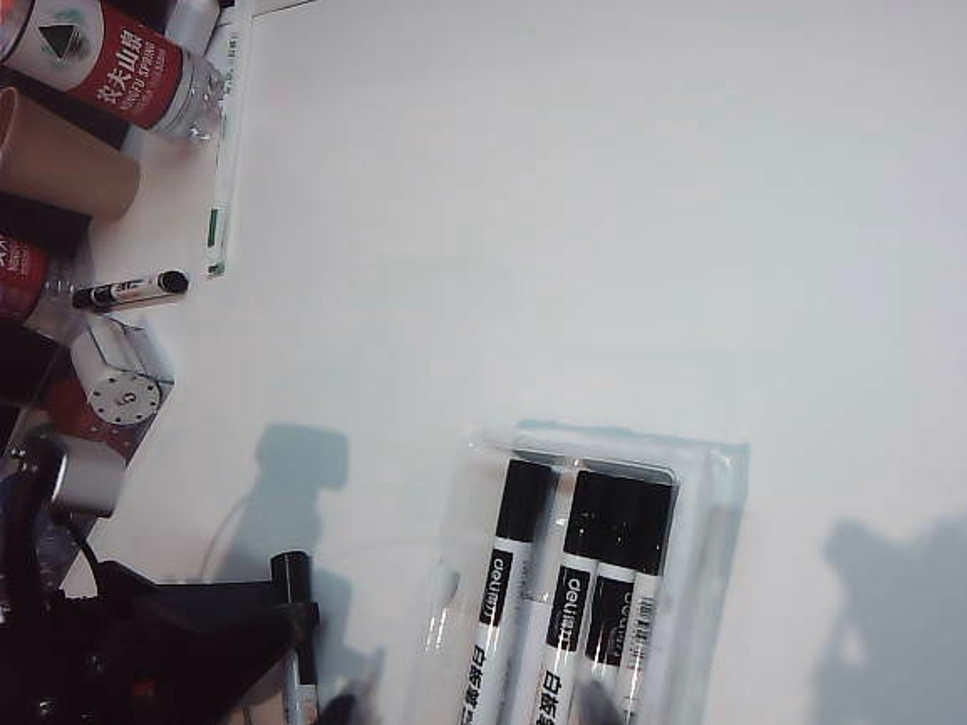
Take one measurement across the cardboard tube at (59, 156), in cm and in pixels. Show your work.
Real span ≈ 6.2 cm
Edge pixels: (34, 198), (78, 127)
Span in the image = √((78 − 34)² + (198 − 127)²) = 84 px
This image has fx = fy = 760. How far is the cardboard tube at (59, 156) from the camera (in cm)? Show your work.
Depth = focal length × real span ÷ span in the image = 760 × 6.2 ÷ 84 = 56.1 cm
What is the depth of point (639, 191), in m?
0.314
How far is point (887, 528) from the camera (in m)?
0.233
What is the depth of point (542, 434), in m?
0.316
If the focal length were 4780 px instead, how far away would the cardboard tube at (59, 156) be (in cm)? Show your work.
Depth = focal length × real span ÷ span in the image = 4780 × 6.2 ÷ 84 = 352.8 cm
